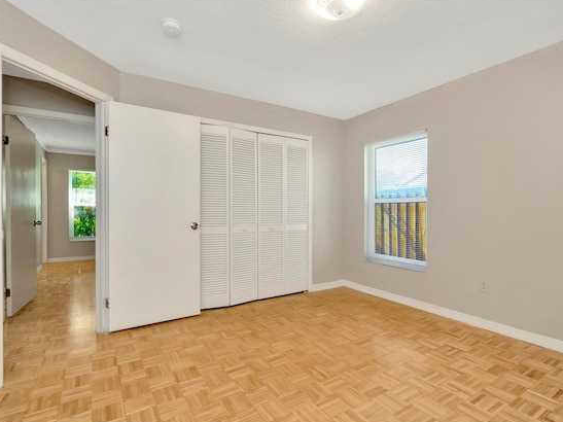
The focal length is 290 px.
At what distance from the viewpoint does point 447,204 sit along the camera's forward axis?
10.3 ft

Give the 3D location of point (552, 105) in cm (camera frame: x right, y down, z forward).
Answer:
(224, -87, 239)

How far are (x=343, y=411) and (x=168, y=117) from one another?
285cm

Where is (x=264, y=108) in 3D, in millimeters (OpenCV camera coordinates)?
(-224, -1311, 3740)

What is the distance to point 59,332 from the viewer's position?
8.89 feet

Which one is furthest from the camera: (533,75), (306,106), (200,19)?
(306,106)

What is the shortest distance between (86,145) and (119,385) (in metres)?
5.78

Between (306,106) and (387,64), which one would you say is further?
(306,106)

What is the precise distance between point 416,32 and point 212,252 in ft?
9.20

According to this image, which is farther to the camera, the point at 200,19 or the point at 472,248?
the point at 472,248

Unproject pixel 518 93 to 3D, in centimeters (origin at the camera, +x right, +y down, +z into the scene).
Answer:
(211, -105, 258)

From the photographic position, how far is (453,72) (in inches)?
113

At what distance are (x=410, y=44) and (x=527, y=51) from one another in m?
1.07

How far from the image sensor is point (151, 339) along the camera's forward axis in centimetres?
257

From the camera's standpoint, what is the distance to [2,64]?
80.6 inches

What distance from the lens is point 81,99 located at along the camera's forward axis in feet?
10.9

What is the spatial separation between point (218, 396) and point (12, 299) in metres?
2.84

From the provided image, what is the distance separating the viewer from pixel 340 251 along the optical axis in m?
4.40

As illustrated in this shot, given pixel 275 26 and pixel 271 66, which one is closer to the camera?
pixel 275 26

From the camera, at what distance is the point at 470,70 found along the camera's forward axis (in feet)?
9.26

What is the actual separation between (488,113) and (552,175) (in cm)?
79

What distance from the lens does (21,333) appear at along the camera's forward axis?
8.76 ft

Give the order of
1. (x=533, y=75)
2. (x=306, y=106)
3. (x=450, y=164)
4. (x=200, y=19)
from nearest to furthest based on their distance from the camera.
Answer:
(x=200, y=19) < (x=533, y=75) < (x=450, y=164) < (x=306, y=106)
